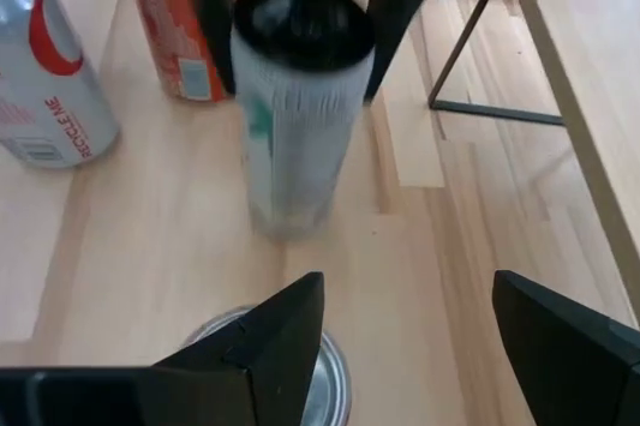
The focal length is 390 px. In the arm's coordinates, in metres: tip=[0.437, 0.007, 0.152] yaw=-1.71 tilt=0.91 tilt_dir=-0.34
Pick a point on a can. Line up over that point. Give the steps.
Can: at (58, 127)
Where the gripper would land: (332, 372)
Error right in the picture ≈ -0.174 m
Error up in the picture ≈ 0.119 m
Picture right, in the arm's axes = (cos(yaw), sin(yaw)) = (cos(-1.71), sin(-1.71)) = (-0.139, -0.990)
Picture up, in the arm's axes = (-sin(yaw), cos(yaw)) = (0.990, -0.139)
Move = error right × picture right + error up × picture up = -0.174 × (-0.139, -0.990) + 0.119 × (0.990, -0.139) = (0.142, 0.156) m
Goal = tip + move = (0.437, 0.007) + (0.142, 0.156) = (0.579, 0.163) m
Length of the move = √(0.142² + 0.156²) = 0.211 m
Already lined up (within 0.02 m)? 0.211 ≥ 0.02, so no
